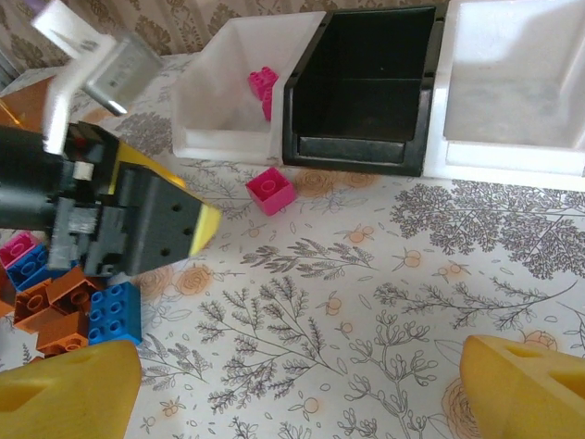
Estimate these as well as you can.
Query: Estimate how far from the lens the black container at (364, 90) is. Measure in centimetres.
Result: around 40.7 cm
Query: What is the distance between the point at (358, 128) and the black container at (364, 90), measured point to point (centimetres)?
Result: around 6.5 cm
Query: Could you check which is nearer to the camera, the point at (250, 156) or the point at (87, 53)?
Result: the point at (87, 53)
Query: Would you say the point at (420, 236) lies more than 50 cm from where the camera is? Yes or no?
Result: no
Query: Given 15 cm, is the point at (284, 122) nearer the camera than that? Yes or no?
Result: no
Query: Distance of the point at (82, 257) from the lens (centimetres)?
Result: around 19.6 cm
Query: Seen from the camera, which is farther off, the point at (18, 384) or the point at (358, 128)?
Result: the point at (358, 128)
